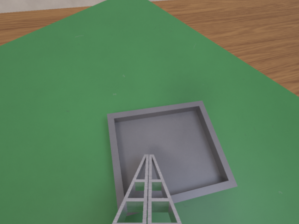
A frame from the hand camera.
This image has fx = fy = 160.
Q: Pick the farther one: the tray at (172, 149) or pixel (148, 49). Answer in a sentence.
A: Pixel (148, 49) is the more distant one.
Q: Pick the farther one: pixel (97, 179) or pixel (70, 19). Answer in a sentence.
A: Pixel (70, 19) is the more distant one.
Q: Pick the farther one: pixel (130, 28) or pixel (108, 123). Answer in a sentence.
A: Pixel (130, 28) is the more distant one.
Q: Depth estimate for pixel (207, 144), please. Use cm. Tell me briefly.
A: Roughly 16.1 cm from the viewpoint.
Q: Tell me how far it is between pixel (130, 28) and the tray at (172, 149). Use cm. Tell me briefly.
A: Somewhere around 18.9 cm.
